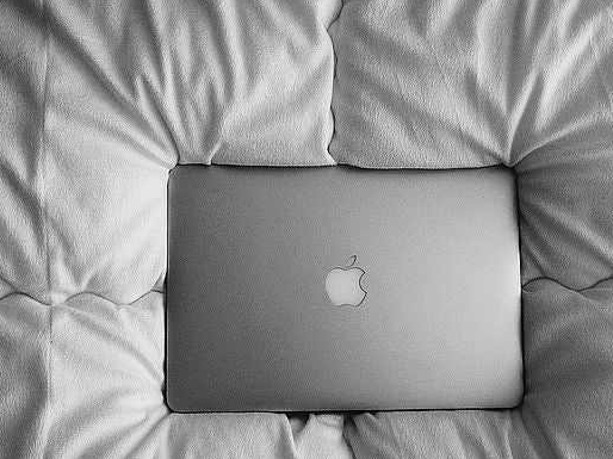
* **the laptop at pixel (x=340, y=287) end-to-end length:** 12.6 inches
